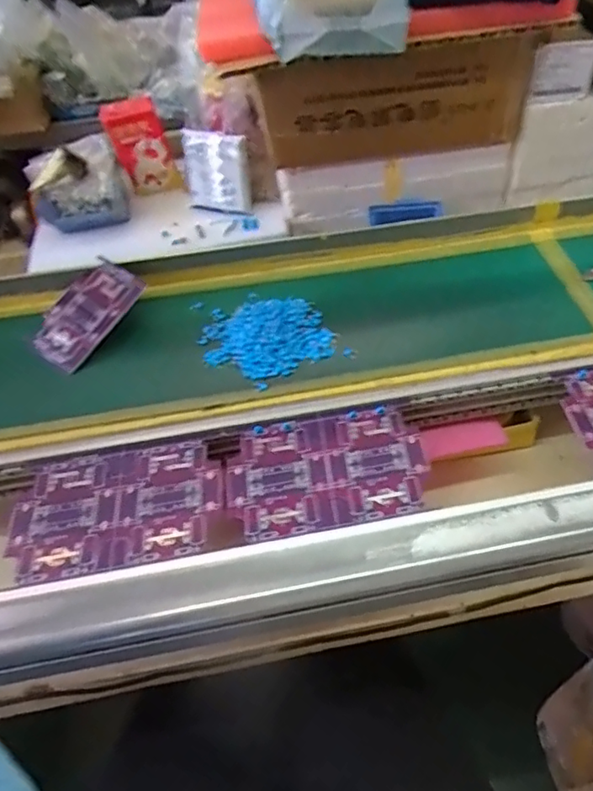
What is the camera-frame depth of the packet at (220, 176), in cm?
70.7
